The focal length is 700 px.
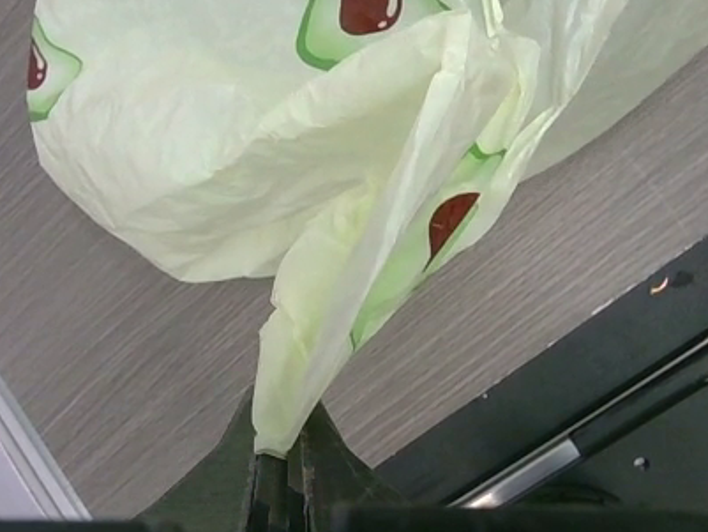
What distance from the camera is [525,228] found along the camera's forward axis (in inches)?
13.42

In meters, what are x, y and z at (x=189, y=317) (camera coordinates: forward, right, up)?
(0.389, -0.094, -0.029)

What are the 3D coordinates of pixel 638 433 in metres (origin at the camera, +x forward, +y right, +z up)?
(0.327, 0.132, -0.078)

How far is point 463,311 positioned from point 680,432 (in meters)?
0.112

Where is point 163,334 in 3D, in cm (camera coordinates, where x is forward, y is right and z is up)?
(39.4, -11.1, -4.0)

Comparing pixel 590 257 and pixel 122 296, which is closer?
pixel 590 257

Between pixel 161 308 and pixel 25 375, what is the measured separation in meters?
0.110

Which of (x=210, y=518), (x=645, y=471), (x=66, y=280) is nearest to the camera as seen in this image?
(x=210, y=518)

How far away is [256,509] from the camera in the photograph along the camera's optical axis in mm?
80

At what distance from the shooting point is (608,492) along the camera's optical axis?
0.326 m

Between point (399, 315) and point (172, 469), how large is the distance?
6.44 inches

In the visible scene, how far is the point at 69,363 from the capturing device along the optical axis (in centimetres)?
41.2

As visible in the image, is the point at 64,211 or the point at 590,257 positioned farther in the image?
the point at 64,211

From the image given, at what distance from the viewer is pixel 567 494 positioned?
1.057ft

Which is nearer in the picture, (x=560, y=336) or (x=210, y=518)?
(x=210, y=518)

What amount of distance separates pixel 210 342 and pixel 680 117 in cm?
25.7

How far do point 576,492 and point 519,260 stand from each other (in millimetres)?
111

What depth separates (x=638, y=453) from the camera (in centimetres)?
32.7

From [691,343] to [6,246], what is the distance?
393mm

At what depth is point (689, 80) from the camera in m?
0.322

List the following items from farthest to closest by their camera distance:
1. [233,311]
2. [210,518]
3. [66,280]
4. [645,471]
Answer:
[66,280] > [233,311] > [645,471] > [210,518]

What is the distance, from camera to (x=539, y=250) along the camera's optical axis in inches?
13.35

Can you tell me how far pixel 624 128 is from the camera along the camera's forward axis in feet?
1.081
